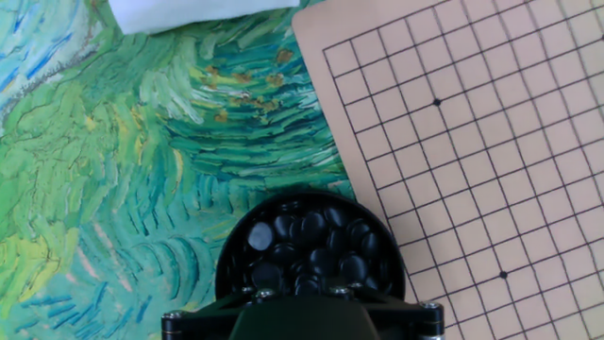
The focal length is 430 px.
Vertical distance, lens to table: 0.338 meters
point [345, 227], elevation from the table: 0.037 meters
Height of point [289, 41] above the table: 0.000 meters
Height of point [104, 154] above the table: 0.000 meters
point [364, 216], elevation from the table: 0.038 meters
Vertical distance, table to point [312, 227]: 0.036 meters
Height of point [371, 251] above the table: 0.038 meters
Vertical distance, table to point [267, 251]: 0.033 meters
